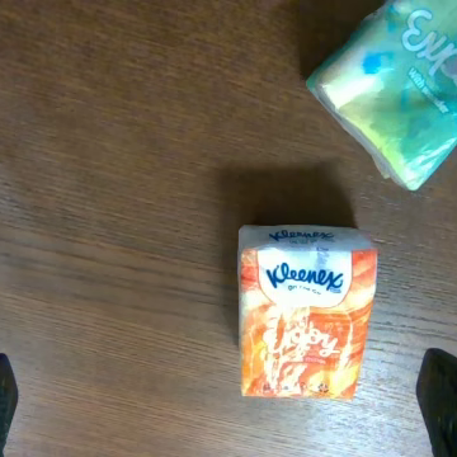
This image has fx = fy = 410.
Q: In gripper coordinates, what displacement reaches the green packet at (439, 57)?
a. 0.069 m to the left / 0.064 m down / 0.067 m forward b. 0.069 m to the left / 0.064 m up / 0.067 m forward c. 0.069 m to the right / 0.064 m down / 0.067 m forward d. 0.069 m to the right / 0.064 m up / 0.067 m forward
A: d. 0.069 m to the right / 0.064 m up / 0.067 m forward
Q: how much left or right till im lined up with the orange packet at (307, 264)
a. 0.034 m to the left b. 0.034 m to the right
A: b. 0.034 m to the right
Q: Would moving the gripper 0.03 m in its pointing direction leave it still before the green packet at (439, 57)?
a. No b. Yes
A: b. Yes
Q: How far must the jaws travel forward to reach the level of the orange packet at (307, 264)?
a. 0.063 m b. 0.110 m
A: a. 0.063 m
